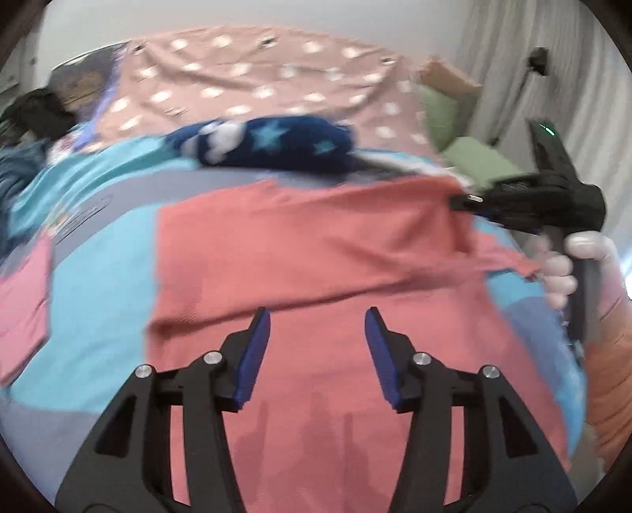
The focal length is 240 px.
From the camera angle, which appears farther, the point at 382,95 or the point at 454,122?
the point at 454,122

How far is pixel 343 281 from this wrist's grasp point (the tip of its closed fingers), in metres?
0.109

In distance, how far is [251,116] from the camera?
2.151 ft

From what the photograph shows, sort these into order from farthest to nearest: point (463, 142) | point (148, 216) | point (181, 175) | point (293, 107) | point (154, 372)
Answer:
point (463, 142)
point (293, 107)
point (181, 175)
point (148, 216)
point (154, 372)

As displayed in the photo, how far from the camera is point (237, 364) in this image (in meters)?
0.074

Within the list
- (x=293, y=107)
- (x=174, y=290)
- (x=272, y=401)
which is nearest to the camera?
(x=272, y=401)

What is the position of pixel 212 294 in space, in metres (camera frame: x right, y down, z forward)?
(-0.089, 0.038, 0.193)

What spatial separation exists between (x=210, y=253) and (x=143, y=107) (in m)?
0.820

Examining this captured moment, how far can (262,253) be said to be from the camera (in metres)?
0.240

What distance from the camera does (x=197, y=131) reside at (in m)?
0.374

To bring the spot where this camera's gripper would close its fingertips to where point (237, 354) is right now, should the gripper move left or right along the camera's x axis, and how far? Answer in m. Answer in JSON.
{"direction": "left", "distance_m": 0.028}

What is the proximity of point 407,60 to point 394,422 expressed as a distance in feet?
5.008

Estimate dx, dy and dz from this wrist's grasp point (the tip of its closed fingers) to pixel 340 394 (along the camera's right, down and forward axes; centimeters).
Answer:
(1.8, 7.0, 2.5)

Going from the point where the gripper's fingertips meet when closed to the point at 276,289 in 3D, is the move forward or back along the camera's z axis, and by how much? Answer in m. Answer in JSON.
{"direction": "forward", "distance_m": 0.083}

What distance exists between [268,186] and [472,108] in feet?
5.161

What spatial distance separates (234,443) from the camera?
4.45 inches

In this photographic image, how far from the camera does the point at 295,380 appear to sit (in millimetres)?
157

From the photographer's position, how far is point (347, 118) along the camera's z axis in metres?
0.865

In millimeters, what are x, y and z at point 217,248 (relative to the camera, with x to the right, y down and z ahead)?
(-100, -3, 231)

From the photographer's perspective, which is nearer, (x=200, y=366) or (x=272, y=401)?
(x=200, y=366)

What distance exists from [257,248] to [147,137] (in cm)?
54.2

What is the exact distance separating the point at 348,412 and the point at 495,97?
5.506ft

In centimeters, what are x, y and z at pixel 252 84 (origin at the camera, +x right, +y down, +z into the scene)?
(-24.5, -64.0, 75.7)

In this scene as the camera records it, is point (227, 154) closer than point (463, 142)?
Yes

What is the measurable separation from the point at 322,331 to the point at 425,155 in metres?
1.026

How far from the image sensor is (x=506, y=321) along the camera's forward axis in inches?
9.69

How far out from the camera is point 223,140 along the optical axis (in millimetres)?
370
